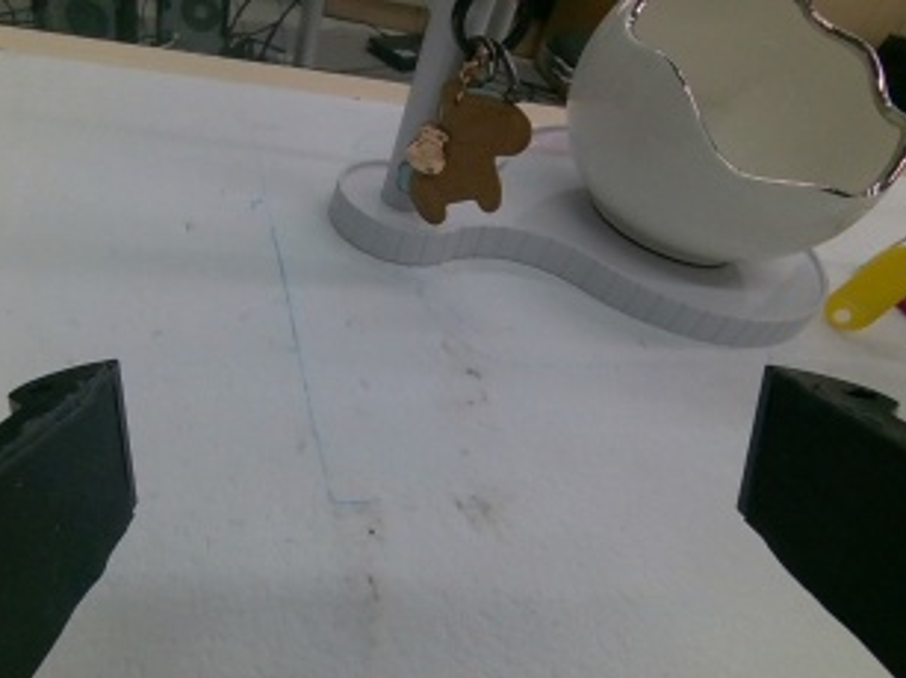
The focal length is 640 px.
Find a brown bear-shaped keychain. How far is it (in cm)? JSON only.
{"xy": [482, 125], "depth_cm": 22.3}
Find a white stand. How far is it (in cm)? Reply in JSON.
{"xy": [742, 302], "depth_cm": 28.0}
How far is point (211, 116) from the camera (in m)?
0.313
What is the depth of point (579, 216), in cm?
29.7
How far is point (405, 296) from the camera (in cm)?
24.8
